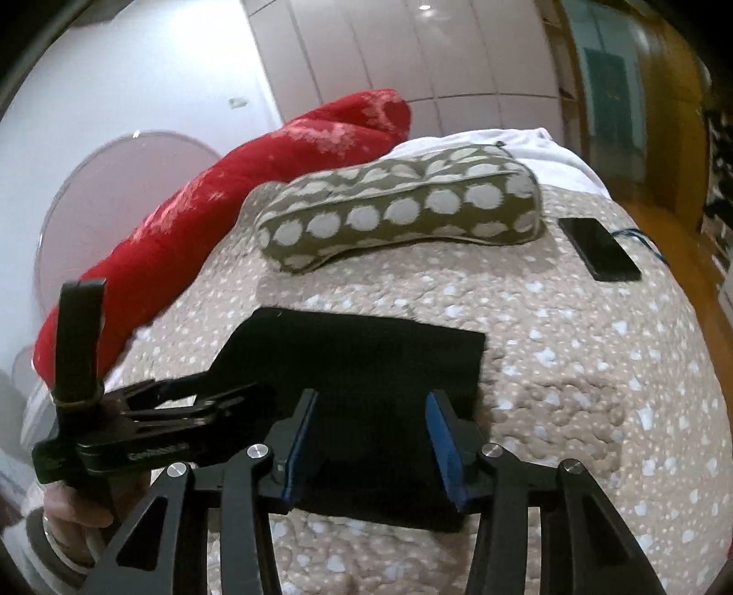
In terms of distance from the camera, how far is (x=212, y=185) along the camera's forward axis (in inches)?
20.23

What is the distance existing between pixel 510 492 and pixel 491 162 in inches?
13.95

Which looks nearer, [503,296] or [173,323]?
[503,296]

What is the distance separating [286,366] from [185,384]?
0.102 meters

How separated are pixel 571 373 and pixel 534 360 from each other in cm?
3.4

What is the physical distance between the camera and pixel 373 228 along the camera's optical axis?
339 millimetres

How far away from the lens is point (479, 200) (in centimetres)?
28.3

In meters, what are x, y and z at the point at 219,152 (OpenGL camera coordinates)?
(-0.977, 1.132, -1.411)

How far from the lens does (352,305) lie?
0.319 metres

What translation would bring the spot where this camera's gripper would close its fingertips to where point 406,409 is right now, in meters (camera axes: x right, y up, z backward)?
(0.021, -0.013, -0.031)

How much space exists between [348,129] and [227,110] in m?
1.366

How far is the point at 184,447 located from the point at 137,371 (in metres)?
0.359

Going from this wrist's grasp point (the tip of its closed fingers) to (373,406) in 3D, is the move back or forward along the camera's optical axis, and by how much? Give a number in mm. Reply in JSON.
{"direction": "forward", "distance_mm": 37}

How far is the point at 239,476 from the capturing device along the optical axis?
0.208ft

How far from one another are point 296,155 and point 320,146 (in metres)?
0.102

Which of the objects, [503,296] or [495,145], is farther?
[495,145]

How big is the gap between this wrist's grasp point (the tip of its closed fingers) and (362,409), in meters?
0.041

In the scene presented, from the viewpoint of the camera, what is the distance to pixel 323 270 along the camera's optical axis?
0.392 meters

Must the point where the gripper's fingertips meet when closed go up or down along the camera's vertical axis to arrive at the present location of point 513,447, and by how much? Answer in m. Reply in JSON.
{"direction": "down", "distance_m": 0.044}

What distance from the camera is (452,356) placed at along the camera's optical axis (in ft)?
0.559

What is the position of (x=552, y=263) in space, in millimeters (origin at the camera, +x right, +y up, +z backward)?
(219, 73, -279)

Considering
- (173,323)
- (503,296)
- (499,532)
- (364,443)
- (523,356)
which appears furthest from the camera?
(173,323)

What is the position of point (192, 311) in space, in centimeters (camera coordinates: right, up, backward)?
(-31.3, 2.5, -43.4)

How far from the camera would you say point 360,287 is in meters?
0.338

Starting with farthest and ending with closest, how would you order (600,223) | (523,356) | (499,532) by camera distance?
(600,223) → (523,356) → (499,532)

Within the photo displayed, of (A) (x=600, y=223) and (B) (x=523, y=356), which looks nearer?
(B) (x=523, y=356)

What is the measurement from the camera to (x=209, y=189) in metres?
0.508
